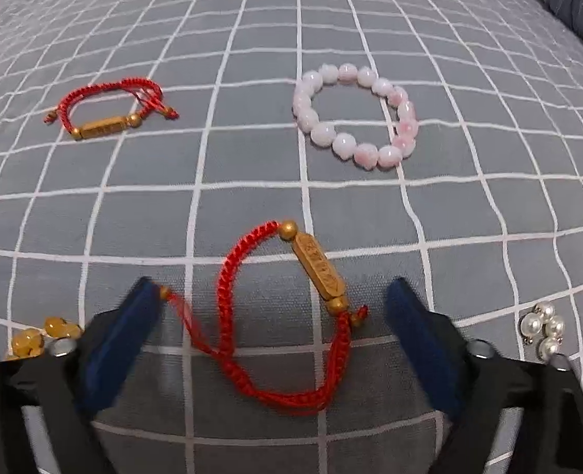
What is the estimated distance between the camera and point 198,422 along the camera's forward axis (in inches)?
4.10

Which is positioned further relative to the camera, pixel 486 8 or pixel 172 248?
pixel 486 8

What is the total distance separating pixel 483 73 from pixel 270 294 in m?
0.228

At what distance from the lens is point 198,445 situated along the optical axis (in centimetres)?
10.1

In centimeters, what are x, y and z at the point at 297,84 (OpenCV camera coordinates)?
(0.4, -9.0, 17.5)

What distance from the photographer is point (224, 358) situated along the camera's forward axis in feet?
0.368

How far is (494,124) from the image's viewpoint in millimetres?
168

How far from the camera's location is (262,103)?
168 millimetres

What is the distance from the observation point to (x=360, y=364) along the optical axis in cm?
11.6

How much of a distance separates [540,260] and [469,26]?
0.810 ft

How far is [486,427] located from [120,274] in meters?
0.138

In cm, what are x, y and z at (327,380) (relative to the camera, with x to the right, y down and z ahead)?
(1.4, 5.5, 11.2)

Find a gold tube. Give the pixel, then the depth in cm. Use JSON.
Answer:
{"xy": [320, 267], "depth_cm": 12.6}

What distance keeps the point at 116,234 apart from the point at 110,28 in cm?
22.9

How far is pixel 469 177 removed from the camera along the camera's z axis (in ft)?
0.494

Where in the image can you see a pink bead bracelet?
(353, 117)

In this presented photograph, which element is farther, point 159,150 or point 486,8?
point 486,8

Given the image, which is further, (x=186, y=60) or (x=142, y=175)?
(x=186, y=60)

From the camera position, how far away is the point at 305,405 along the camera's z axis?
108 millimetres
